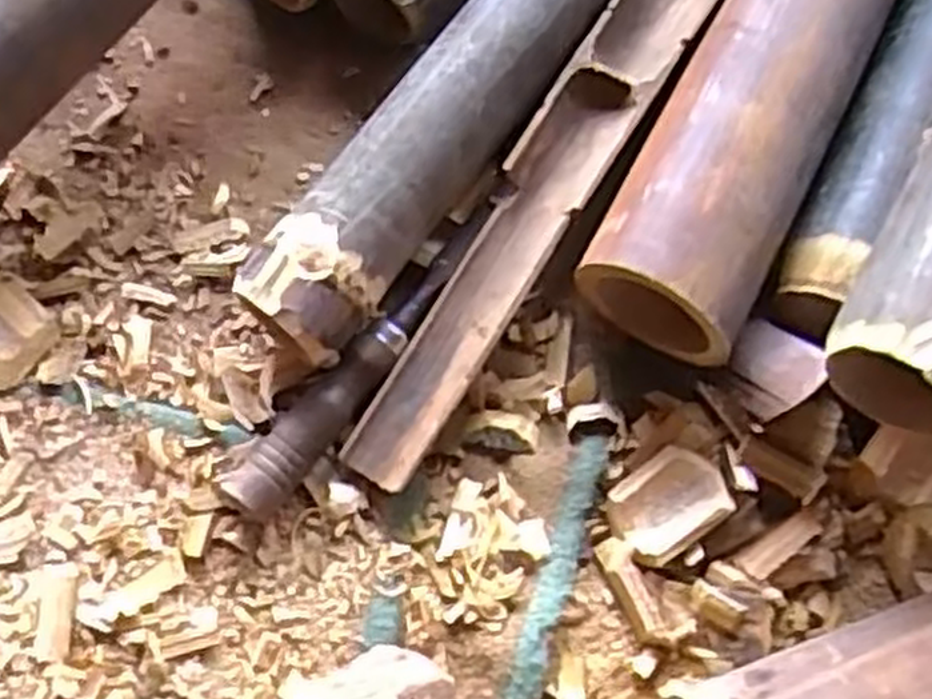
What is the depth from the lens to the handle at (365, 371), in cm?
49.0
